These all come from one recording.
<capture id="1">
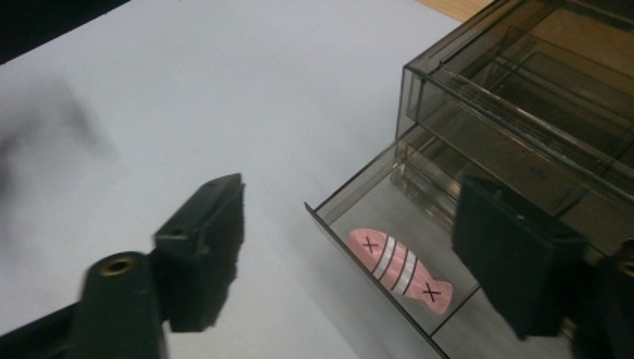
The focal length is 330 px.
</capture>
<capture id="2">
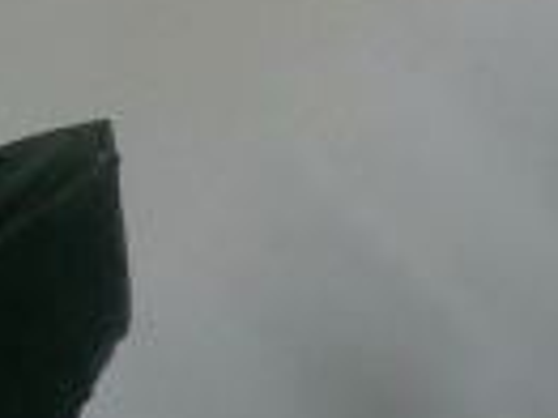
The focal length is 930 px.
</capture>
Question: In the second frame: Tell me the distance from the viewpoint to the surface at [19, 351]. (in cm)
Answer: 7.8

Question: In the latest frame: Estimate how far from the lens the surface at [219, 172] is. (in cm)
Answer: 17.9

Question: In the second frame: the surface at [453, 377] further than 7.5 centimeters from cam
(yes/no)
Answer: Yes

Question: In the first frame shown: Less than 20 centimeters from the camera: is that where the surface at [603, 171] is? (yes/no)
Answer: Yes

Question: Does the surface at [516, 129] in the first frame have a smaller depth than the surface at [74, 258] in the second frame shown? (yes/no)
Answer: No

